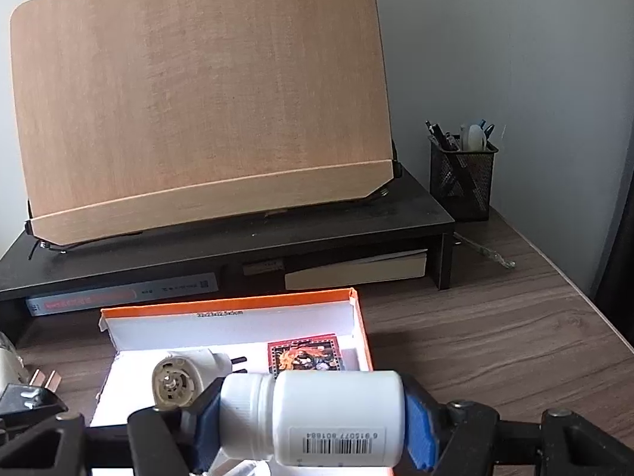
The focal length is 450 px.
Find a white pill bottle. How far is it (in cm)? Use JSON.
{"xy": [299, 417], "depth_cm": 11.3}
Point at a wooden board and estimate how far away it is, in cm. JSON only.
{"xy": [166, 83], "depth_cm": 38.6}
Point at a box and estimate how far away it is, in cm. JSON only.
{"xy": [236, 325], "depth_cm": 37.6}
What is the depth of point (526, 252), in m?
0.480
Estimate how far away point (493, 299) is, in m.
0.415
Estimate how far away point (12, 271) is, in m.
0.399
